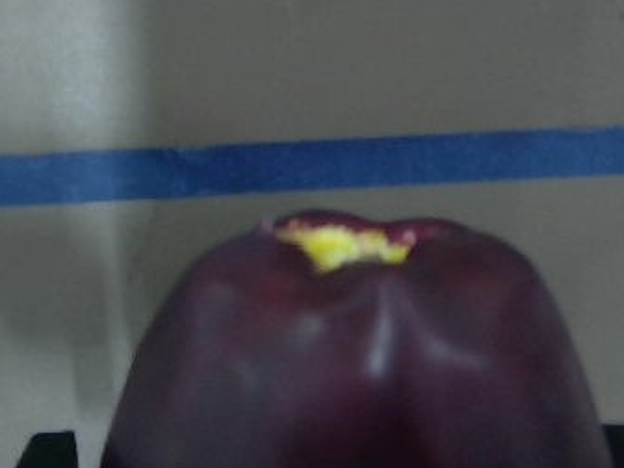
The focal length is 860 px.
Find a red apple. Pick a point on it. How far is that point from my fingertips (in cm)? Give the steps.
Where the fingertips would meet: at (331, 447), depth: about 16.0 cm
Red apple: at (357, 400), depth: about 15.3 cm
Forward = object depth - fingertip depth = 15.3 - 16.0 = -0.7 cm
Right of the fingertips: about 0.4 cm
Down from the fingertips: about -1.1 cm
Straight-line distance = sqrt(forward^2 + right^2 + down^2) = sqrt((-0.7)^2 + 0.4^2 + (-1.1)^2) = 1.4 cm
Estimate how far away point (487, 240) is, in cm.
18.2
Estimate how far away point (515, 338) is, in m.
0.167
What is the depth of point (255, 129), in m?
0.177
